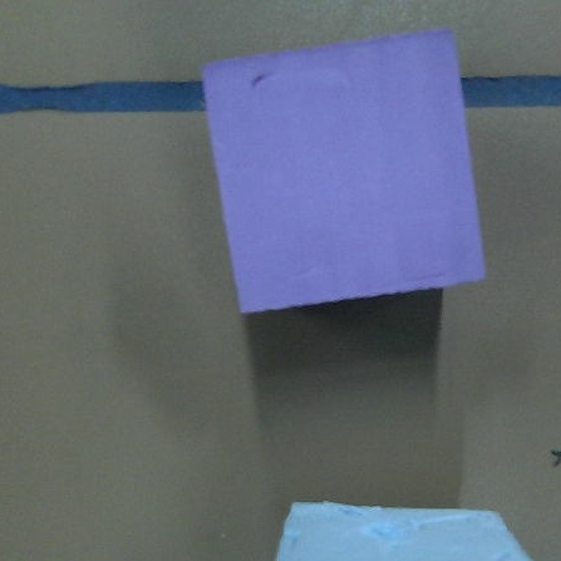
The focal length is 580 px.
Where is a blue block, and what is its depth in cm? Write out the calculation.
Pixel: (404, 552)
Opposite edges: (277, 552), (526, 552)
Span in pixels = 526 - 277 = 249 px
Physical span ≈ 5.9 cm
Distance from the camera = focal length · physical span / span in pixels = 580 · 5.9 / 249 = 13.7 cm
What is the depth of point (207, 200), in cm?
19.7
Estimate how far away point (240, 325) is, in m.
0.200
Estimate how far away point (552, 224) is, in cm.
19.5
